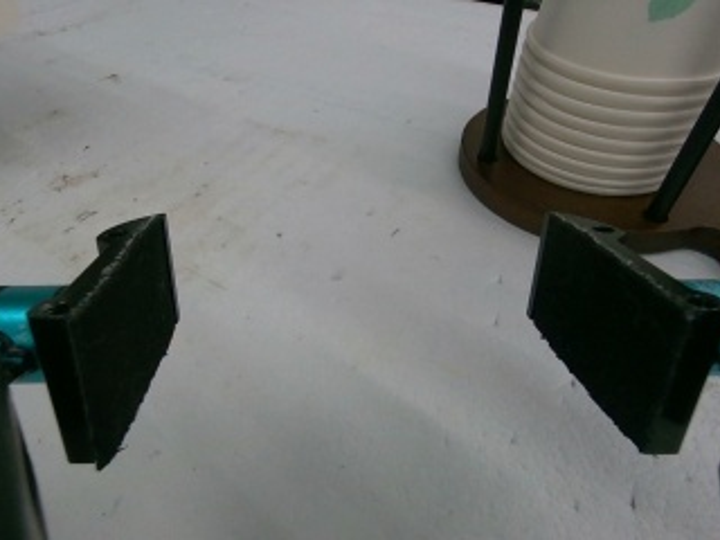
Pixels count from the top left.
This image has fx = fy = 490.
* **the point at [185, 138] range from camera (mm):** 239
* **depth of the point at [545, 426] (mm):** 136
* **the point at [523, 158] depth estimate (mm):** 199
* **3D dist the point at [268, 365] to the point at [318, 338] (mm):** 18
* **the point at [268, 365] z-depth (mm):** 146
